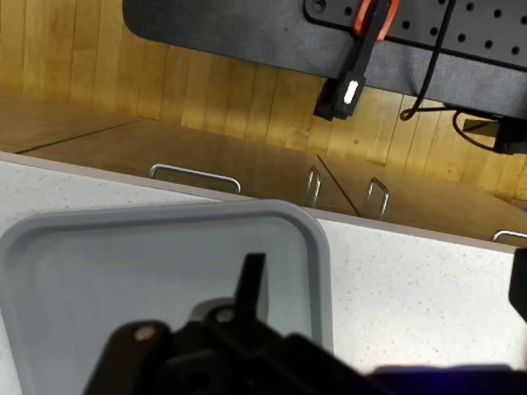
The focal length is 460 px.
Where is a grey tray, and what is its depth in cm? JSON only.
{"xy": [103, 268], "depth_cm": 42.5}
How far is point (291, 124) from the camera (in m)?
1.231
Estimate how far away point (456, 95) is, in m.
0.403
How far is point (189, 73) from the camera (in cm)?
117.0
